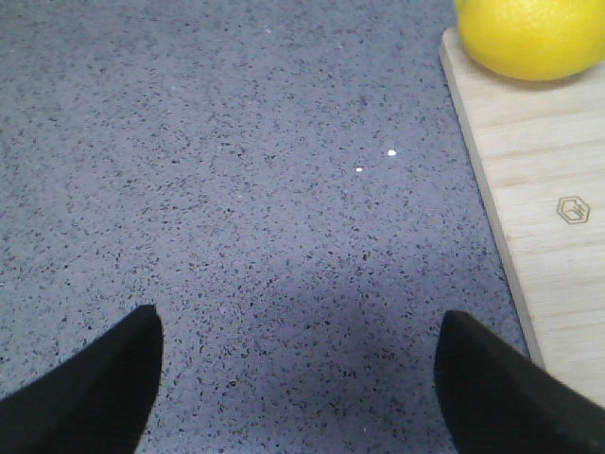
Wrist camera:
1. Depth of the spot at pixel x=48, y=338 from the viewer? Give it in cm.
Around 27.3 cm.
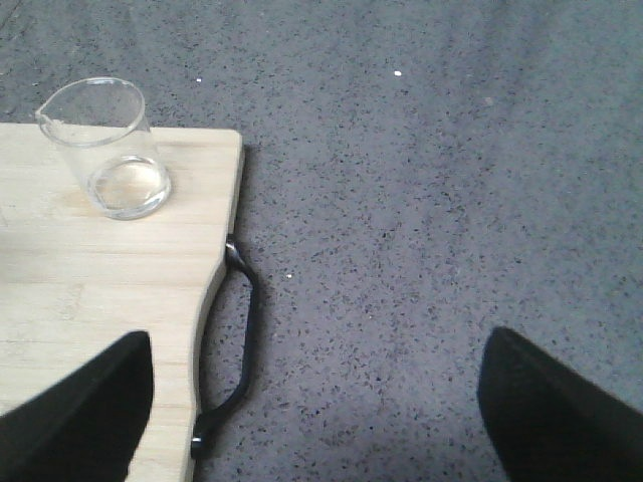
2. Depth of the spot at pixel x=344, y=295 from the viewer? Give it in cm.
Around 26.4 cm.
